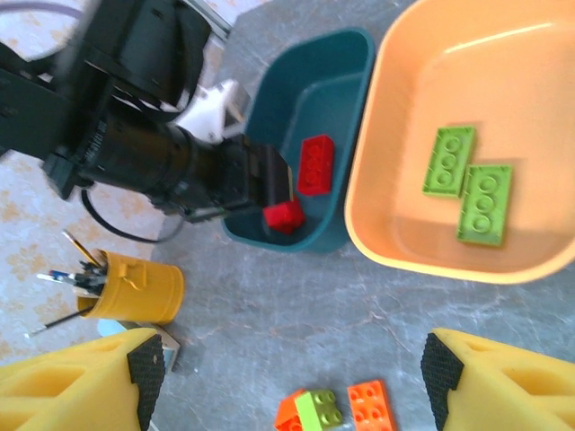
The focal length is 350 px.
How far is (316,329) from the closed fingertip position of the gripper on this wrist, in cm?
27.6

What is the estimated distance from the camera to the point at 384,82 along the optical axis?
0.316 m

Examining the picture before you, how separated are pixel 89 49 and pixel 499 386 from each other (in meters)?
0.232

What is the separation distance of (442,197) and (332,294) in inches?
5.54

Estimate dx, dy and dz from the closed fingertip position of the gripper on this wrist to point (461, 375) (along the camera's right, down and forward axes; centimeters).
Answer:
(3.6, -0.1, -1.9)

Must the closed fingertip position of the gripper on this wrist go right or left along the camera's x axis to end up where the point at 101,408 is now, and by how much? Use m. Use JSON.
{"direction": "left", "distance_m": 0.036}

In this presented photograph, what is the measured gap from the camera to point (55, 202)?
572 millimetres

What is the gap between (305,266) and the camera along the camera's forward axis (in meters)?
0.389

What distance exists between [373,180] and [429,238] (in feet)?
0.230

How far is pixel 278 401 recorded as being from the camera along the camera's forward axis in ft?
1.177

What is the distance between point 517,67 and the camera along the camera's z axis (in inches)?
11.75

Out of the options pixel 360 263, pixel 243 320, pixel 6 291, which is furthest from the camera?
pixel 6 291

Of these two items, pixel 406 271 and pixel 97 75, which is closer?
pixel 97 75

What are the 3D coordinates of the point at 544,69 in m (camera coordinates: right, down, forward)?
(0.207, -0.117, 0.283)

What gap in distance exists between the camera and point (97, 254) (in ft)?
1.557

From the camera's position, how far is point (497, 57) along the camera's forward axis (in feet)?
1.025

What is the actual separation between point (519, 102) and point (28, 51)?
2.131 feet

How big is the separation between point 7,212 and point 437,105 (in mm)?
613

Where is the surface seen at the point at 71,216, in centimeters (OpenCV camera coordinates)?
(-37.3, 0.7, 59.1)

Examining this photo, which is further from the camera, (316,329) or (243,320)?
(243,320)

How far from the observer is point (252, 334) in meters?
0.409

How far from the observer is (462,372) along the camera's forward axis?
73mm

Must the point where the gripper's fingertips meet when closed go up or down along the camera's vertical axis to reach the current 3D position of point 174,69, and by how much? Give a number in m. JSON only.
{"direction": "up", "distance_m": 0.125}

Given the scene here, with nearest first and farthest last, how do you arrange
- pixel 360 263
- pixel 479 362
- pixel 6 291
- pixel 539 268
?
pixel 479 362
pixel 539 268
pixel 360 263
pixel 6 291

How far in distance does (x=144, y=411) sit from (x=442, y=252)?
0.266 metres

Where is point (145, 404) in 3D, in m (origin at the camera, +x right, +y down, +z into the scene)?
(-0.035, 0.046, 0.083)

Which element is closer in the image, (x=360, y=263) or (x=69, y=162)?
(x=69, y=162)
